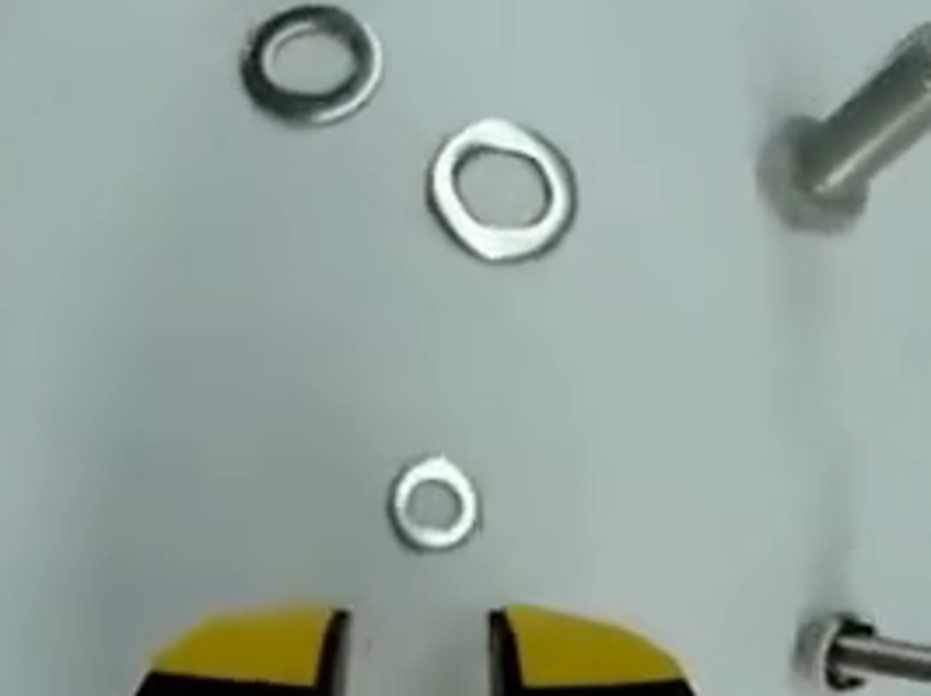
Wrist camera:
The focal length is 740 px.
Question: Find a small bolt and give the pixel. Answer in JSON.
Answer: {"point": [911, 662]}

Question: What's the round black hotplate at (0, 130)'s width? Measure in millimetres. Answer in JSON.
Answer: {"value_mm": null}

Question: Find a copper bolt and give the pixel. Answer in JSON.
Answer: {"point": null}

